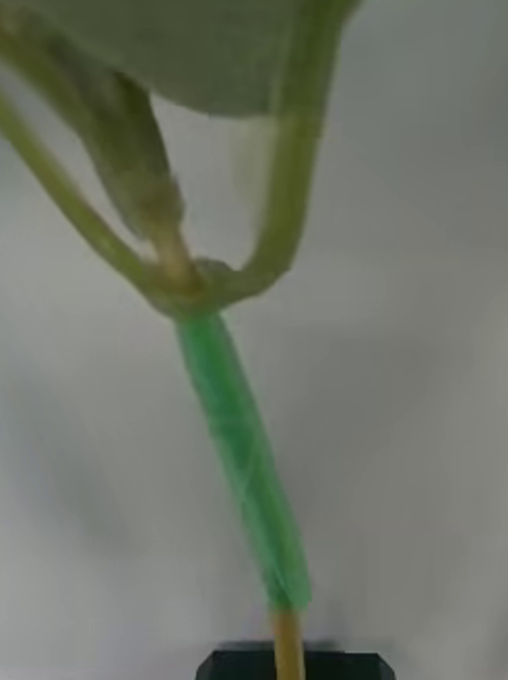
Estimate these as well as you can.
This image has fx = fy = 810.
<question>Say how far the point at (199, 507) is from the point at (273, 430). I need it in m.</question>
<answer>0.013 m</answer>
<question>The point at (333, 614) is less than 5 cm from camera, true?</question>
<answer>nope</answer>
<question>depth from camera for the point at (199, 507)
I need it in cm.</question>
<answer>9.8 cm</answer>
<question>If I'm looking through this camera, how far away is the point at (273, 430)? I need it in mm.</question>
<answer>95 mm</answer>
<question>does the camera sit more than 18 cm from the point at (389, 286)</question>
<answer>nope</answer>
